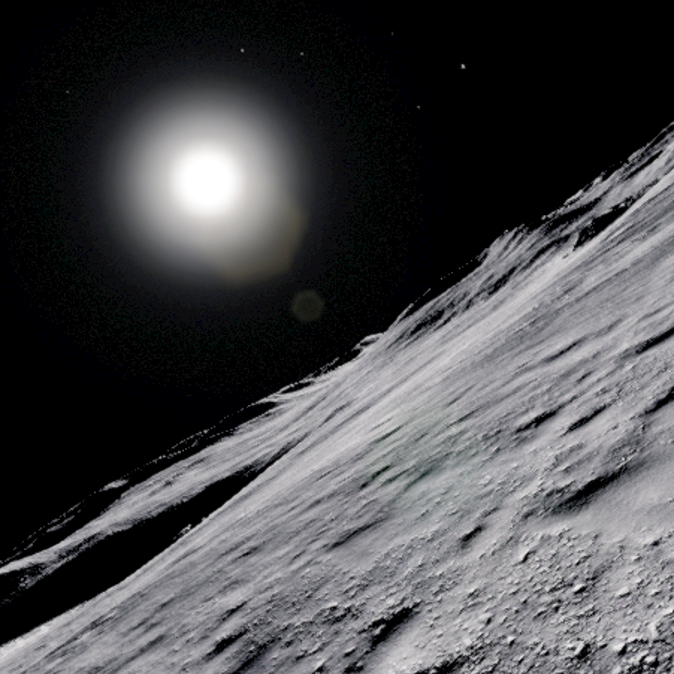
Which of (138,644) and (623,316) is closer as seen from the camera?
(138,644)

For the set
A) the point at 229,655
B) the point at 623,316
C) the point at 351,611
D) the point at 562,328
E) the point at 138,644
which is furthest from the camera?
the point at 562,328

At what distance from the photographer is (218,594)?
915cm

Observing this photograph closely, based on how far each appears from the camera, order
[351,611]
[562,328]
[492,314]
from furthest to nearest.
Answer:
[492,314], [562,328], [351,611]

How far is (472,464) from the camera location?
7506mm

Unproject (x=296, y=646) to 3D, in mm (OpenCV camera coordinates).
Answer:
(-458, 3535, 5412)

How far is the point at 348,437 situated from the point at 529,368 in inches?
426

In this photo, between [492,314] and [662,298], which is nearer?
[662,298]

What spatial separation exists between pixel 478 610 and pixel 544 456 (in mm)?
2683

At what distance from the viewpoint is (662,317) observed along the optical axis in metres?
8.41

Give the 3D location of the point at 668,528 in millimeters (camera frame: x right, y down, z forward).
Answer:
(2433, 1412, 3514)

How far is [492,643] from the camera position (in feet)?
11.7

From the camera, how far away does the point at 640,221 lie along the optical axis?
83.9 ft

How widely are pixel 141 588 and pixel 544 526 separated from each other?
51.8 ft

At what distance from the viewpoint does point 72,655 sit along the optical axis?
11.7 metres

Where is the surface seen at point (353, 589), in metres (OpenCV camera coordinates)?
(0.20, 3.14, 5.90)

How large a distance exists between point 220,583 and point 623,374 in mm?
8447

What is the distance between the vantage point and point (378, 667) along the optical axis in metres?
4.18

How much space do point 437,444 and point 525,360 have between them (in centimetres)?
392

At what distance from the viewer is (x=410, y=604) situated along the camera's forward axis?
15.8 ft

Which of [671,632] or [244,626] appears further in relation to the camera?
[244,626]

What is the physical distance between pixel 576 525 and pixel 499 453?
2.97m

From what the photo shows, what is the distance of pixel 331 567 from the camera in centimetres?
702
